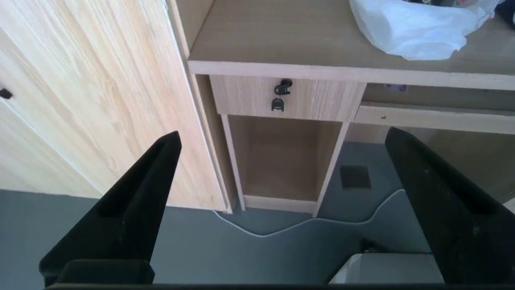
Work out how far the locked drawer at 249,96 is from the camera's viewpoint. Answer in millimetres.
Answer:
Approximately 531 millimetres.
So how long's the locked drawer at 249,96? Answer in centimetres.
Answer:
Somewhere around 28.7 centimetres.
